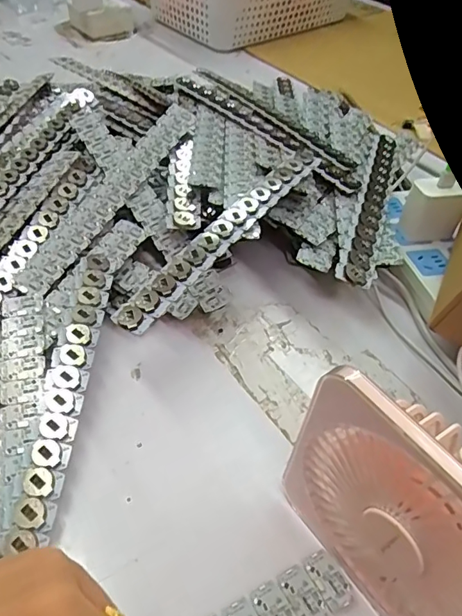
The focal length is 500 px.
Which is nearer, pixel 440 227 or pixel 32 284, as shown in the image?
pixel 32 284

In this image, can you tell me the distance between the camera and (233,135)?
50.8 centimetres

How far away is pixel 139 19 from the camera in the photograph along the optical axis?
88.1 cm

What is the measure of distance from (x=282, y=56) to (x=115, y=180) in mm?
619

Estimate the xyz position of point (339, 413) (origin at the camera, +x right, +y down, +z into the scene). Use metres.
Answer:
(0.051, 0.050, 0.239)

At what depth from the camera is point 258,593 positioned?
0.277 m

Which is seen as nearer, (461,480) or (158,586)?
(461,480)

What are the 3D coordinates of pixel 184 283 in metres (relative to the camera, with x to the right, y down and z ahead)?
(-0.034, -0.017, 0.362)

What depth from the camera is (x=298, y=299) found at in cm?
45.0

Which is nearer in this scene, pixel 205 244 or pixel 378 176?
pixel 205 244

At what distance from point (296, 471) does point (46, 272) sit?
0.249 m

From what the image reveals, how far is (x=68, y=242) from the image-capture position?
16.25 inches

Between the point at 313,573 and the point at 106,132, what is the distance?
416 mm

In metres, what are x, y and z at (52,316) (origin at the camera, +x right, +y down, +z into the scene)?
(-0.138, 0.006, 0.380)

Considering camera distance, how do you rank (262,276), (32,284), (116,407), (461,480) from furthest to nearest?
(262,276) > (32,284) > (116,407) > (461,480)

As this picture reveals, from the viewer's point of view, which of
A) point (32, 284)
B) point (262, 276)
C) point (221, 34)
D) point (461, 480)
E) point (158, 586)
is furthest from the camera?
point (221, 34)

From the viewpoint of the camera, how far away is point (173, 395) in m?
0.375

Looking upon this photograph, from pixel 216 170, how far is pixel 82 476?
28.7 cm

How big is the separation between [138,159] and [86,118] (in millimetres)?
79

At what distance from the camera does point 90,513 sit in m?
0.296

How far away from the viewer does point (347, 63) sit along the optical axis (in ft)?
3.294

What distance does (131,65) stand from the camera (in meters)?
0.831

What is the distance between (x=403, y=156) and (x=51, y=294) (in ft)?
1.313
